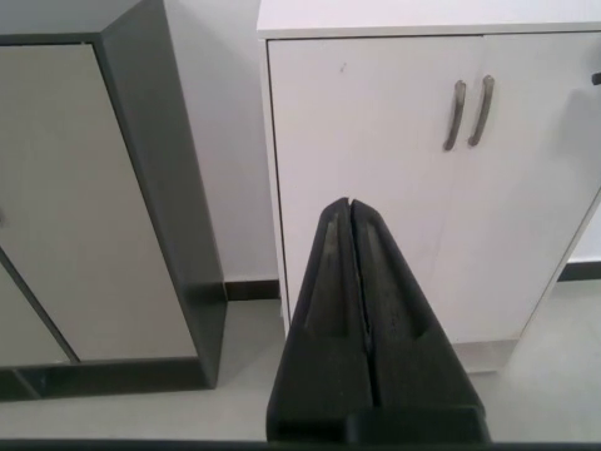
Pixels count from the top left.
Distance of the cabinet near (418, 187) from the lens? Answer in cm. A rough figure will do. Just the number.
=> 55
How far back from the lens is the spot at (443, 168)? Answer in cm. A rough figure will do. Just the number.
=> 53
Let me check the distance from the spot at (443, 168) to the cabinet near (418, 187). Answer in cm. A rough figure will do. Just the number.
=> 4
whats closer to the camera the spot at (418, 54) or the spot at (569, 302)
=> spot at (418, 54)
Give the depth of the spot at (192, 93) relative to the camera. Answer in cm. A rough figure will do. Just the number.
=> 73
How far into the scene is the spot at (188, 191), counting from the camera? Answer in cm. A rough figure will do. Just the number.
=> 74
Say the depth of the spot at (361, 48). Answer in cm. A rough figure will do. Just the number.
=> 43
